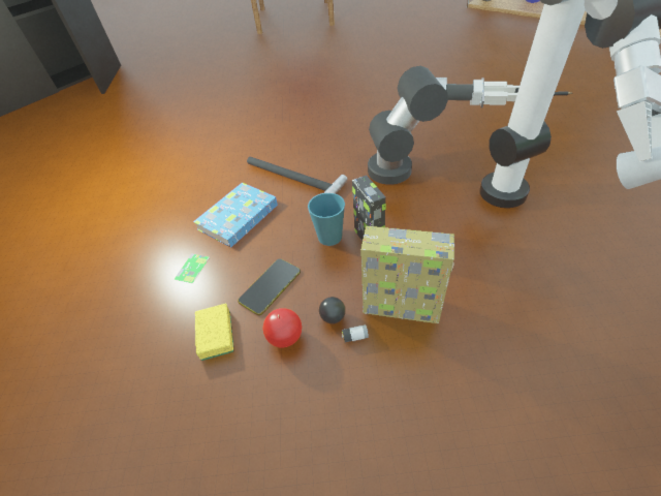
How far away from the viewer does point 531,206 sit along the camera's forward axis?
3.346 ft

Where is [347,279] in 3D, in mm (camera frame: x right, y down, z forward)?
(40, 73, 908)

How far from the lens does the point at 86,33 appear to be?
161.1 centimetres

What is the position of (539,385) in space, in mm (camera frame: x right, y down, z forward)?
(381, 251, 709)

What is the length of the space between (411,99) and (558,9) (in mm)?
334

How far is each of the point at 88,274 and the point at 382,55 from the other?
4.781 ft

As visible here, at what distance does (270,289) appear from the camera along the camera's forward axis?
895 mm

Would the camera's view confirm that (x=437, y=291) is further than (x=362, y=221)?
No

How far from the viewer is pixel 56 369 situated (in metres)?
0.812

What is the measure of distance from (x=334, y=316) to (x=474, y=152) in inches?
28.93

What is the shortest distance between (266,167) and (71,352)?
696 mm

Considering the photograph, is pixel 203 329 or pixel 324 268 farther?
pixel 324 268

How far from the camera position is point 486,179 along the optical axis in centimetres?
105.3

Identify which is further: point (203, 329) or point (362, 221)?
point (362, 221)

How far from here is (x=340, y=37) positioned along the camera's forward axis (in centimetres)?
190.9

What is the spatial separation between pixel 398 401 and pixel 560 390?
292 mm

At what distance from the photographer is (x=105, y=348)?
0.836m

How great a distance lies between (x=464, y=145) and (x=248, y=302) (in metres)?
0.830

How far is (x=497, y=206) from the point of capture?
1.023m

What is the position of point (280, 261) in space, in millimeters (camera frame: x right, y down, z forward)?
(-122, 34, 950)

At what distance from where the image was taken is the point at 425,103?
37.95 inches
